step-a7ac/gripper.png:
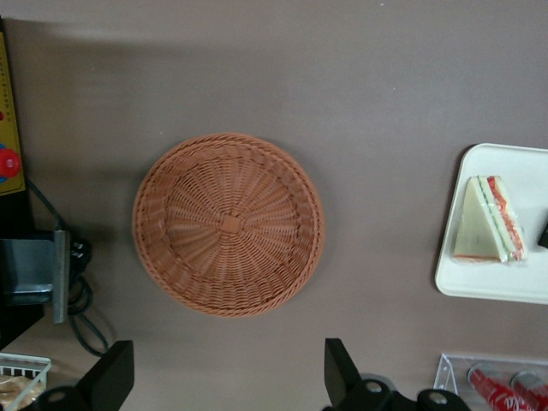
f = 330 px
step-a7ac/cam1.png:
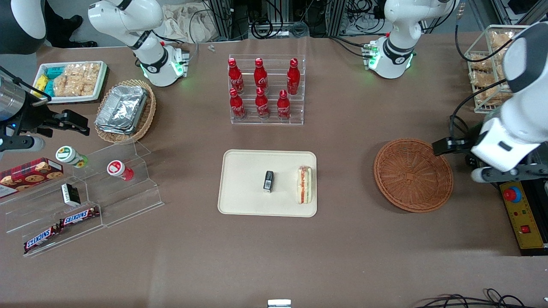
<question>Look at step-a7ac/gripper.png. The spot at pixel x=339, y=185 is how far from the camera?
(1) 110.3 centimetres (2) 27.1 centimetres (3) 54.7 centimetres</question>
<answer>(3) 54.7 centimetres</answer>
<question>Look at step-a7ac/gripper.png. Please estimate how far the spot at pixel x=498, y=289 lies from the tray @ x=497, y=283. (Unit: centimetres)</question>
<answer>1.4 centimetres</answer>
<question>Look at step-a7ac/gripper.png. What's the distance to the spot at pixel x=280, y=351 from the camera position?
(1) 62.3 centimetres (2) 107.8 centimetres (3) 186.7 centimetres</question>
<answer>(1) 62.3 centimetres</answer>
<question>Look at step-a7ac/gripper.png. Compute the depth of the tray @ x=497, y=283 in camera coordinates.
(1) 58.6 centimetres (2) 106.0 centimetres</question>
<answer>(1) 58.6 centimetres</answer>
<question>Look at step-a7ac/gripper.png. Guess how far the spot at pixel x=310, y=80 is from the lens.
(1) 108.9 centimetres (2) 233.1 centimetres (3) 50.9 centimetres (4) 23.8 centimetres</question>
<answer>(3) 50.9 centimetres</answer>
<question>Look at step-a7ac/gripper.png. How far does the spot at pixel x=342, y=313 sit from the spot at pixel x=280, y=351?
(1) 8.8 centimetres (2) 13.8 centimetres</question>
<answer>(2) 13.8 centimetres</answer>
